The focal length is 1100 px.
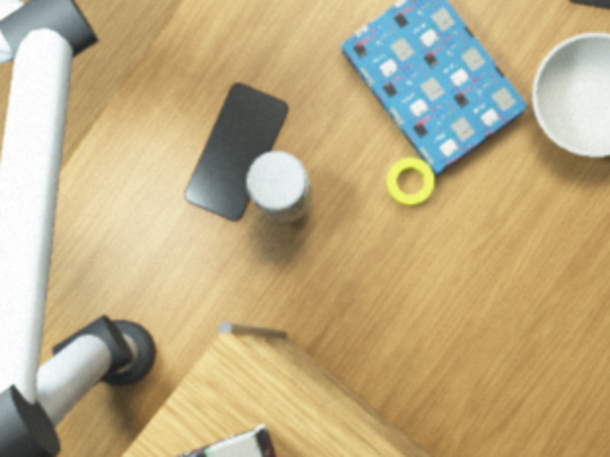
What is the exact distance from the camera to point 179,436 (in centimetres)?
71.9

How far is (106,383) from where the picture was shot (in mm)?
1205

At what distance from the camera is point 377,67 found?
1226mm

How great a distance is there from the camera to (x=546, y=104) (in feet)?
4.022

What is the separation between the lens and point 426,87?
122.0 centimetres
